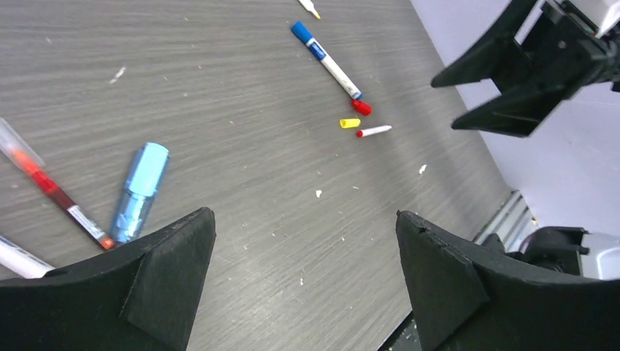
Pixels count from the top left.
Range to the surface at (48, 324) in cm? Roughly 6 cm.
Estimate the distance between the camera and the surface at (608, 238). (Unit: cm) Its depth is about 40 cm.
What distance is there between the surface at (299, 107) and the surface at (608, 238) in cm? Looks like 43 cm.
Checking: how far is the surface at (318, 186) from my camera right now in cm? Its depth is about 39 cm.
Estimate depth: the surface at (434, 34). (Unit: cm) It's 73 cm away.
Work out how far the surface at (388, 85) is from the camera's viewpoint. (Unit: cm) The surface at (388, 85) sits about 55 cm away.
Need depth of the surface at (366, 273) from the camera. (Unit: cm) About 39 cm.
Let me know the depth of the surface at (299, 107). (Unit: cm) Somewhere near 41 cm.
